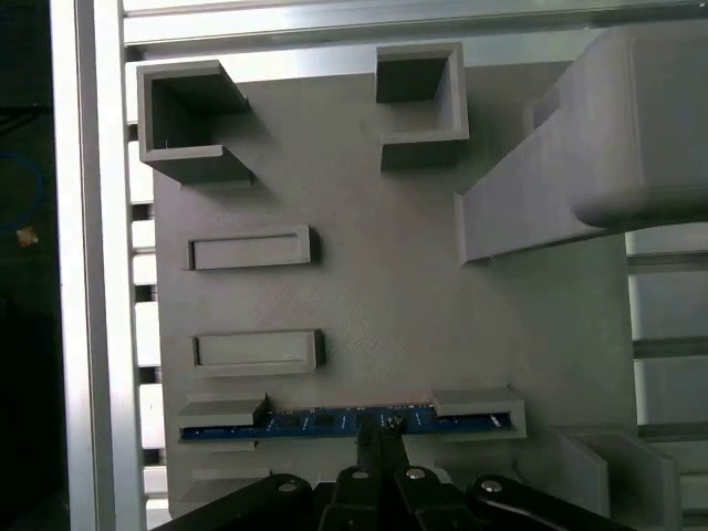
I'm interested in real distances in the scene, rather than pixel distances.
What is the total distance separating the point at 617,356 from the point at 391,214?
12.3 centimetres

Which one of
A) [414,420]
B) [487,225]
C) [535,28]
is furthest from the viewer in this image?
[535,28]

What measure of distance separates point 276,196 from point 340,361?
0.082 meters

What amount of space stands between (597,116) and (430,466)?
0.174 meters

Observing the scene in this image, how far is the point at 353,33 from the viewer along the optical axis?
21.3 centimetres

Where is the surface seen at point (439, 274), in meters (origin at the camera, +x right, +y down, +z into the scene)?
(0.040, 0.002, 0.201)

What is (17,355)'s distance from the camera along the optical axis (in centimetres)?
106.0

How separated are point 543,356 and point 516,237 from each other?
3.65 inches

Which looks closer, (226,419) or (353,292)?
(226,419)

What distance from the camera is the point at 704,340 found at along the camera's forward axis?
0.672 ft

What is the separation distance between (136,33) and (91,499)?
231 mm

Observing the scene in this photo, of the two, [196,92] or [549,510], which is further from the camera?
[196,92]

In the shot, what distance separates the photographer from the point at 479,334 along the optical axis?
0.200 metres

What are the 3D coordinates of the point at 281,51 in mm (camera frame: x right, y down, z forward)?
(-35, -107, 212)

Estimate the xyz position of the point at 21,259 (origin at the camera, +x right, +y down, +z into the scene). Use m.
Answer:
(-0.822, -0.030, 1.076)

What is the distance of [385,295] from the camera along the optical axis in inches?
7.94

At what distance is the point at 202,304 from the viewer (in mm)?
205

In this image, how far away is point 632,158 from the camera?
0.207 ft

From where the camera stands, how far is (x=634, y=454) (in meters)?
0.176

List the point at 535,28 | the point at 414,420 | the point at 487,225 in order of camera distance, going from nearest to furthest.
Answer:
the point at 487,225, the point at 414,420, the point at 535,28

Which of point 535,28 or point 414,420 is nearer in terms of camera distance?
point 414,420

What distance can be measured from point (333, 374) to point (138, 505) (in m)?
0.116

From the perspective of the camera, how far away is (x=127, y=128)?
216 millimetres
